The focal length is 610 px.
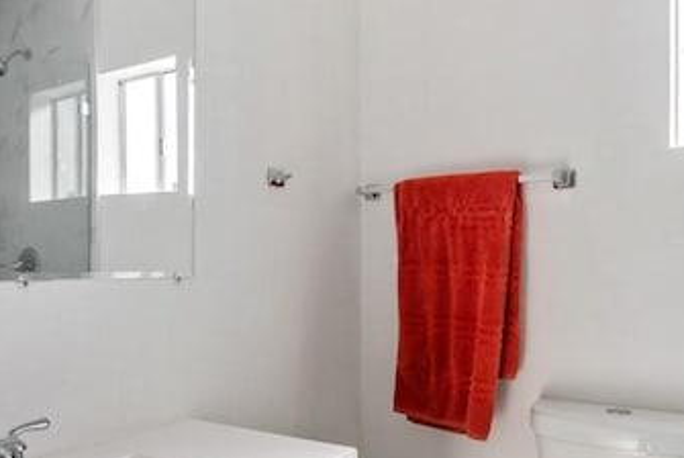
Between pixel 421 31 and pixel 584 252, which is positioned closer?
pixel 584 252

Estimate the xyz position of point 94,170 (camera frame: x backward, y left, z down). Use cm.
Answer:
(-122, 47, -11)

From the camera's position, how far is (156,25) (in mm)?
1346

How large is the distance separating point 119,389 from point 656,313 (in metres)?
1.17

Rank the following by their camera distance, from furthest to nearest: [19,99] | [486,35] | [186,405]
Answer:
1. [486,35]
2. [186,405]
3. [19,99]

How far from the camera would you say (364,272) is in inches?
73.3

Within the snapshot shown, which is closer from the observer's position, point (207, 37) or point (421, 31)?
point (207, 37)

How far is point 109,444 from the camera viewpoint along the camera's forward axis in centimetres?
117

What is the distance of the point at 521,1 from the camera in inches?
62.8

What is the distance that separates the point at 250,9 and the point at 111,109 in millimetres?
494

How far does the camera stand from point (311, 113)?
1736 millimetres

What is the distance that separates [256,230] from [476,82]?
71 centimetres

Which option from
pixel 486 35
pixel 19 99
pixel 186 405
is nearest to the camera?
pixel 19 99

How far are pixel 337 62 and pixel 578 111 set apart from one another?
0.72 m

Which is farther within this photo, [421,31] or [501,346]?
[421,31]

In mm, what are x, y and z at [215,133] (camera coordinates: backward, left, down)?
(-1451, 286, -213)

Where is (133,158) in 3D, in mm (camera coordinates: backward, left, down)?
(-1285, 416, -138)

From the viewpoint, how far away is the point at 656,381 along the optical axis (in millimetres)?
1335

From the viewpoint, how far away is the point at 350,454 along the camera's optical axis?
1.08 meters

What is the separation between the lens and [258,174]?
5.10 feet

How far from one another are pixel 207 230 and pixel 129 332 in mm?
290

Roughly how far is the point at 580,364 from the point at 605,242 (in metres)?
0.31

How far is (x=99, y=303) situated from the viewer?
1.21 m
